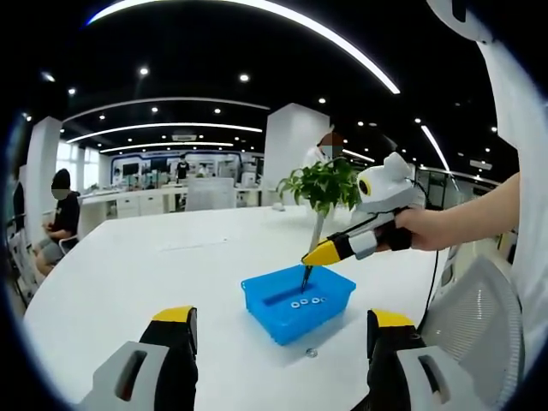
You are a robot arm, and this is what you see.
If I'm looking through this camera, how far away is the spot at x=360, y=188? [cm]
24.6 centimeters

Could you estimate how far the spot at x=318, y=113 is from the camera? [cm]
299.7 centimeters

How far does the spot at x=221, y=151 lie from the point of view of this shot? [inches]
177.0 inches

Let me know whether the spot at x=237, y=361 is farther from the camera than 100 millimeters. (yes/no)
Yes

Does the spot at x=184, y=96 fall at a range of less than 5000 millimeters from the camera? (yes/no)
Yes

